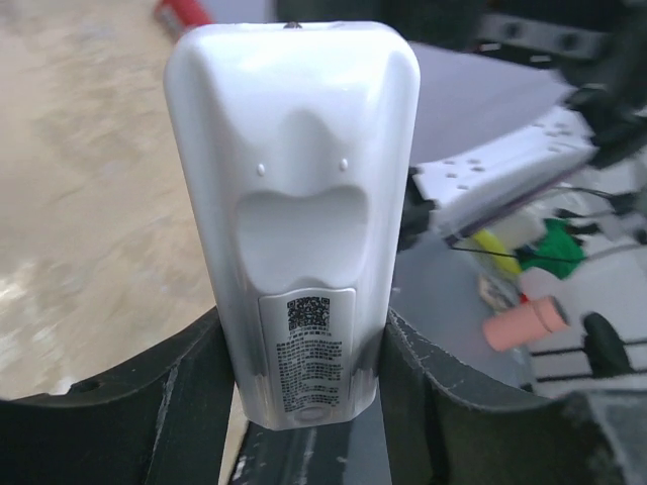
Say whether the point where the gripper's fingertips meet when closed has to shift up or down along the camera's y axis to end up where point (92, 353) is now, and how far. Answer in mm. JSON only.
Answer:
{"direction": "down", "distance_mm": 55}

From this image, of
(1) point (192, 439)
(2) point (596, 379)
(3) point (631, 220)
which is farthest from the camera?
(2) point (596, 379)

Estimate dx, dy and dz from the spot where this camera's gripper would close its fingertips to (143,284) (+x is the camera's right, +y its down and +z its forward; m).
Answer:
(-0.154, 0.009, 0.192)

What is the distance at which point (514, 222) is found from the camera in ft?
3.170

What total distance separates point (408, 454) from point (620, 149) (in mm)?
475

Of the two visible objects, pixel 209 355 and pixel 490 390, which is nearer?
pixel 490 390

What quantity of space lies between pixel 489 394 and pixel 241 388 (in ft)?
0.266

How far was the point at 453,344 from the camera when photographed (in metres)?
0.646

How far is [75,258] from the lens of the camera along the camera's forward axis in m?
0.311

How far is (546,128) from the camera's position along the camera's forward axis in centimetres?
44.8

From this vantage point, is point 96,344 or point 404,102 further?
point 96,344

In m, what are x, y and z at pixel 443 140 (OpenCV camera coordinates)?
(0.210, -0.194, 0.728)

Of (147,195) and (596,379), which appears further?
(596,379)

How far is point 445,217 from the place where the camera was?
1.501ft

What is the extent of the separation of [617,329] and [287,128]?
2511 millimetres

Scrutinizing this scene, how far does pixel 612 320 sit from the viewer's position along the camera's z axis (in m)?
2.068

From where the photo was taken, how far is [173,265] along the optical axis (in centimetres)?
36.9

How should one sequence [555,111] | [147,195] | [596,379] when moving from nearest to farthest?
[147,195] < [555,111] < [596,379]

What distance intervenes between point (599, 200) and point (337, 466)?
66.4cm

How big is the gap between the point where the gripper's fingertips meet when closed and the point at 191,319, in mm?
242

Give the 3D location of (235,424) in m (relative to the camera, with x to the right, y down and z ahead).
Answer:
(-0.082, 0.154, 0.336)

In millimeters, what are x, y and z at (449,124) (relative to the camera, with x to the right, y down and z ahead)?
(215, -218, 706)

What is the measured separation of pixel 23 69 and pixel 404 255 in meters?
0.545

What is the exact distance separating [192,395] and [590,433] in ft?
0.265

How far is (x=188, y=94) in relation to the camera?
0.234 feet

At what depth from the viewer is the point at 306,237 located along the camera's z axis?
0.089 meters

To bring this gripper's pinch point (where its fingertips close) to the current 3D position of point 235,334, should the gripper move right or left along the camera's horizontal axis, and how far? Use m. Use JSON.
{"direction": "left", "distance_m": 0.018}
